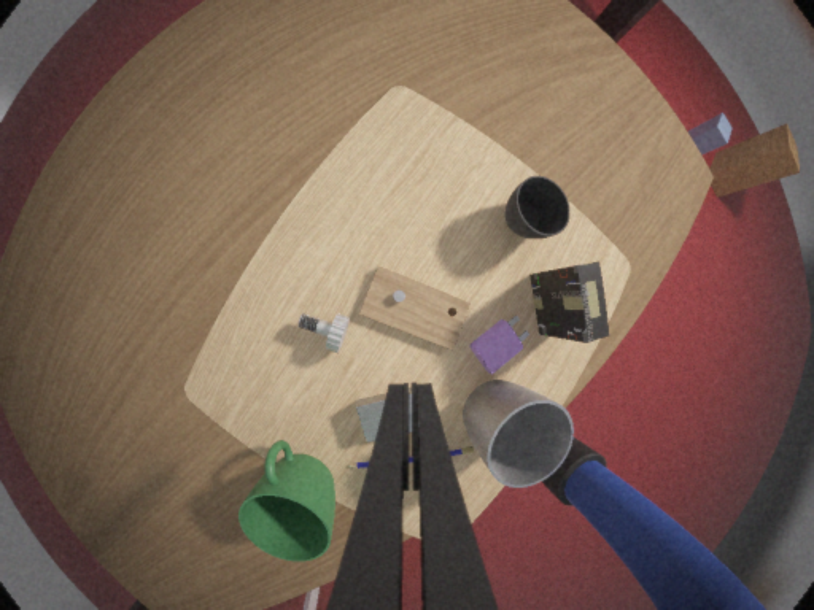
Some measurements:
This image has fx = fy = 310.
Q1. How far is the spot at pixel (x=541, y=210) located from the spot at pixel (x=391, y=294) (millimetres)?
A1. roughly 204 mm

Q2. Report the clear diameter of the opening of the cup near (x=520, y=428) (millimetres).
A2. roughly 83 mm

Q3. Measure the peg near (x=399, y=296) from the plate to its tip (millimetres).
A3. roughly 8 mm

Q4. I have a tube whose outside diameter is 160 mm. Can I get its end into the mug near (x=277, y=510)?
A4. no

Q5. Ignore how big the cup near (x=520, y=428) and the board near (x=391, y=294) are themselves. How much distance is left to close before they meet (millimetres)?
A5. roughly 54 mm

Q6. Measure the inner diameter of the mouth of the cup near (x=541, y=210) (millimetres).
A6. roughly 62 mm

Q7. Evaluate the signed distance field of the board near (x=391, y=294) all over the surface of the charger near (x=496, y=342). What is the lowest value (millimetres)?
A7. roughly 16 mm

